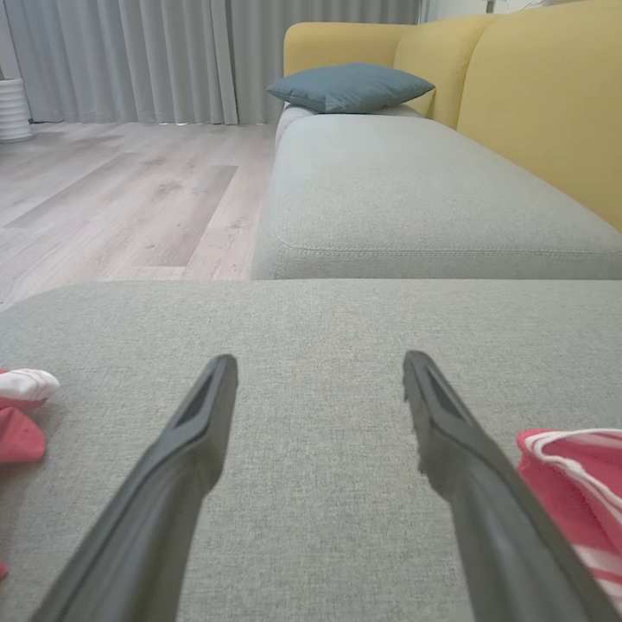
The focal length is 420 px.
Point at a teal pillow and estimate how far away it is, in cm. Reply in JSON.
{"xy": [358, 87], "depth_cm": 149.3}
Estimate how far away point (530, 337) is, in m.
0.312
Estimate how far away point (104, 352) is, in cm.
30.3
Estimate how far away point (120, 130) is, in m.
3.160
